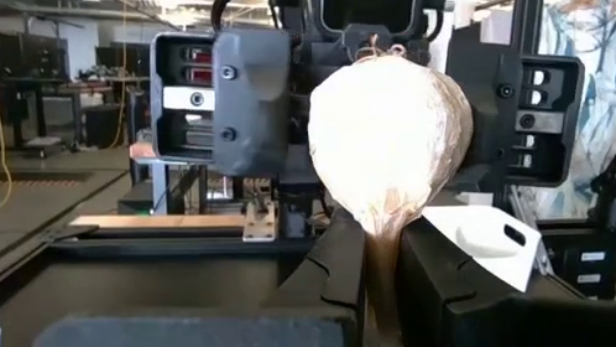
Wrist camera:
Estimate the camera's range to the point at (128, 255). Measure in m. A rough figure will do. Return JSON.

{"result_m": 0.63}

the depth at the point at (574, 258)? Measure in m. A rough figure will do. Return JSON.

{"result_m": 0.68}

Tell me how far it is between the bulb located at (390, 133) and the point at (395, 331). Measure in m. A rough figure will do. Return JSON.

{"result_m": 0.04}

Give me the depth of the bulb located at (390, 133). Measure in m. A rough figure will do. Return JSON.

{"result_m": 0.08}

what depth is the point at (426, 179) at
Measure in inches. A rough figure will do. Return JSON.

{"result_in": 3}

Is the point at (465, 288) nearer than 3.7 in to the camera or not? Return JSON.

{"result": true}

